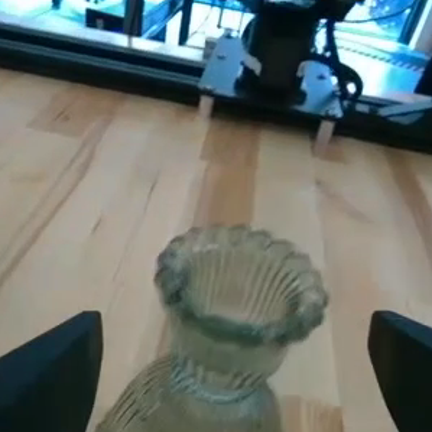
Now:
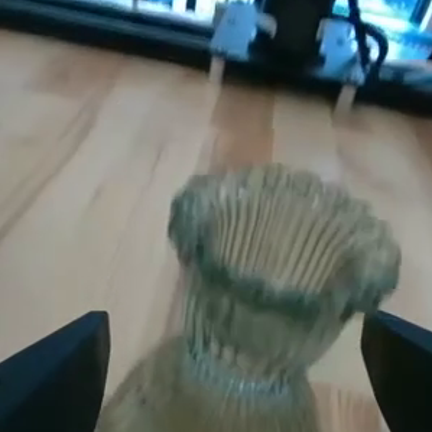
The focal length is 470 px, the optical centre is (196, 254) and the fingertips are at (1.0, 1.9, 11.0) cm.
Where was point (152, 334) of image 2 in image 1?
[148, 349]
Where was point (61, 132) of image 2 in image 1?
[63, 168]
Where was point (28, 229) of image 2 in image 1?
[36, 259]
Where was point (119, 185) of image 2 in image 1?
[117, 217]
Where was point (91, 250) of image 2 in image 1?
[93, 277]
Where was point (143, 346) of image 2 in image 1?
[140, 361]
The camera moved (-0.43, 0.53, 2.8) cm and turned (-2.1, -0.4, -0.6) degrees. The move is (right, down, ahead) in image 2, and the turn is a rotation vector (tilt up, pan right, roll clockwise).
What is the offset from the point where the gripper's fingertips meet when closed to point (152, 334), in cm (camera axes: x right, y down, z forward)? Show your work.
Match in image 1: (148, 349)
Lens distortion: small
Without the rotation = (148, 349) rotated by (2.1, 0.4, 0.6) degrees = (151, 331)
Disparity in y = 331 - 334 = -3 px, too small to triangulate
Depth ~ 18.4 cm
Right of the camera = (x - centre x) * depth / focal length = (152 - 196) * 18.4 / 470 = -1.7 cm
Down from the camera = (y - centre y) * depth / focal length = (334 - 254) * 18.4 / 470 = 3.1 cm
Offset = (right, down, depth) - fingertips = (-1.7, 3.1, 18.4) - (1.0, 1.9, 11.0) = (-2.7, 1.2, 7.4) cm
Would closing now pinch that exact spot? no
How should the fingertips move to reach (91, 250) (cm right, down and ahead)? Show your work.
Match in image 1: (93, 277)
Lens distortion: small
Without the rotation = (93, 277) rotated by (2.1, 0.4, 0.6) degrees = (96, 259)
Disparity in y = 259 - 250 = 9 px, too small to triangulate
Depth ~ 21.7 cm
Right of the camera = (x - centre x) * depth / focal length = (91 - 196) * 21.7 / 470 = -4.8 cm
Down from the camera = (y - centre y) * depth / focal length = (250 - 254) * 21.7 / 470 = -0.2 cm
Offset = (right, down, depth) - fingertips = (-4.8, -0.2, 21.7) - (1.0, 1.9, 11.0) = (-5.8, -2.1, 10.7) cm
Would closing now pinch that exact spot? no
